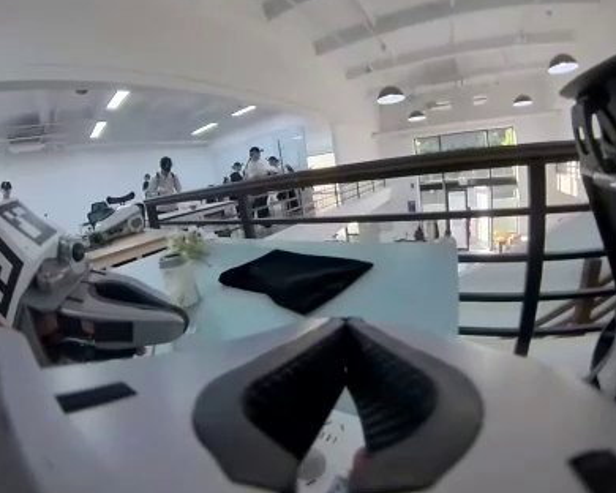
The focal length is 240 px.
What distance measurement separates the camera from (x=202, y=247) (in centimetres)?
95.3

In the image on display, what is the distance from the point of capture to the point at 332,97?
466.5cm

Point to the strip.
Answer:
[329,460]

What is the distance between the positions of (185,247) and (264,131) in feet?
18.156

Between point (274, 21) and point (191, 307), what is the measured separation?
4.448 metres

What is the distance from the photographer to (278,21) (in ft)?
9.439

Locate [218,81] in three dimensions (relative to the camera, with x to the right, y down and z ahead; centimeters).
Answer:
(-139.3, -229.9, 290.3)

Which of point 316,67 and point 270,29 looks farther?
point 316,67

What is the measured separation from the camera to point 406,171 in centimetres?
78.5

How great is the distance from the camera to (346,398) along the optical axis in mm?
266

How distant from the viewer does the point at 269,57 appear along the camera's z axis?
10.917 ft

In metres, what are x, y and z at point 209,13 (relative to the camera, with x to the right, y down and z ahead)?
(-1.555, -3.088, 2.302)

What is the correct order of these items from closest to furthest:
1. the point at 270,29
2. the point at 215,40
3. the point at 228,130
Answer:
the point at 215,40
the point at 270,29
the point at 228,130

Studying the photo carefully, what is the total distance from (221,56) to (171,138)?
141.41 inches

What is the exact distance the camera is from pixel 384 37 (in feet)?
10.416

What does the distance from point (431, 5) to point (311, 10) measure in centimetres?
204.5

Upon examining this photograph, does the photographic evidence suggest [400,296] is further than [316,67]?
No

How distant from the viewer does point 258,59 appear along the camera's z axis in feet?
10.502
